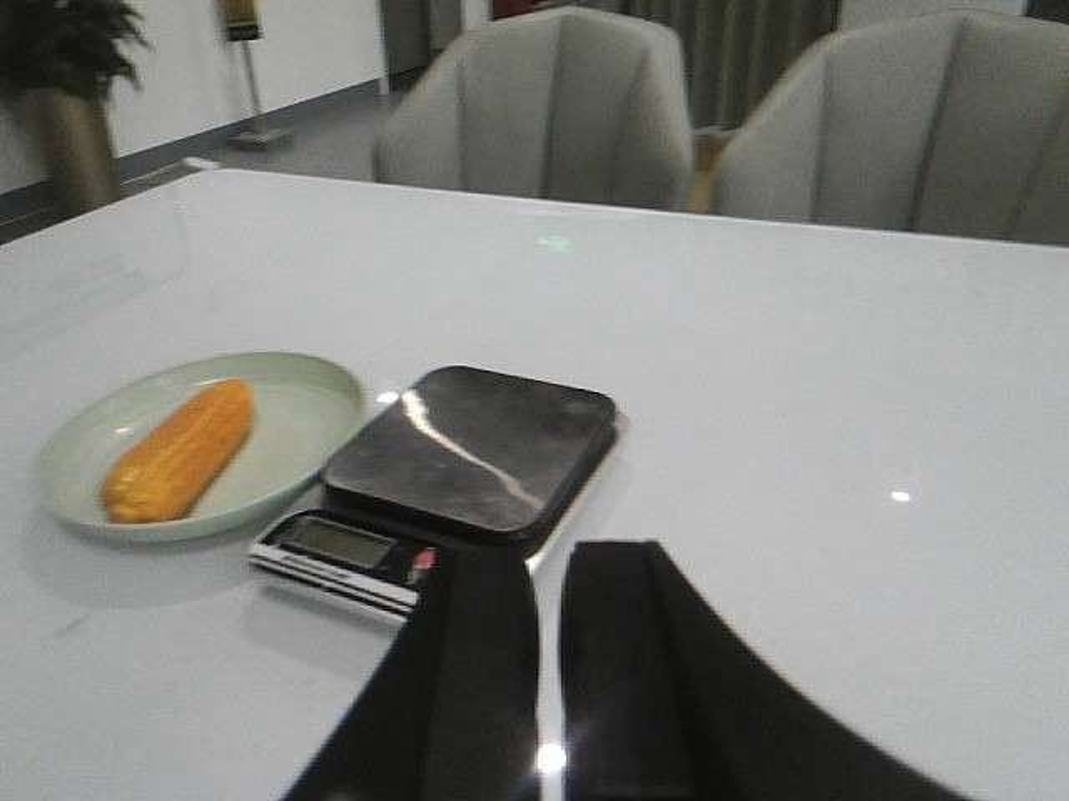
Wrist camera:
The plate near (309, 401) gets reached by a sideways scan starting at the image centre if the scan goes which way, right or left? Left.
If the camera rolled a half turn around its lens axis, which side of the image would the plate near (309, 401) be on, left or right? Right.
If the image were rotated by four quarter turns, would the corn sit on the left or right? Left.
